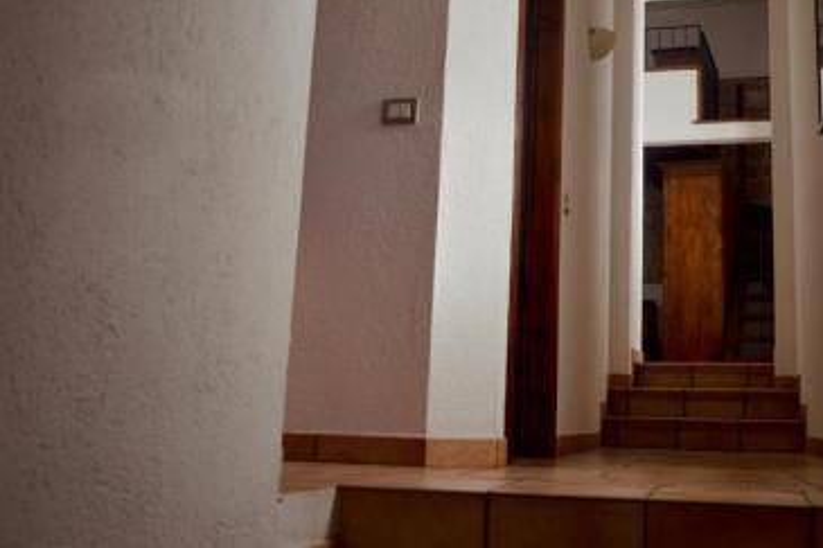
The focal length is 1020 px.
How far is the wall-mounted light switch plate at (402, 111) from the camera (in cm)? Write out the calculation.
Endpoints: (380, 111), (418, 111)
Actual size: about 11.9 cm
Size in pixels = 418 - 380 = 38 px
Depth = focal length * actual size / size in pixels = 1020 * 11.9 / 38 = 319.4 cm
